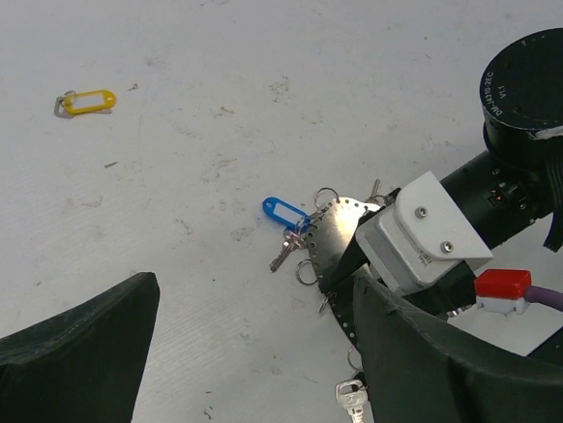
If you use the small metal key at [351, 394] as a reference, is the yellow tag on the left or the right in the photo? left
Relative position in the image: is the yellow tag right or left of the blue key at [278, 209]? left
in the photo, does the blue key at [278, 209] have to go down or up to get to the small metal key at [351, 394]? down
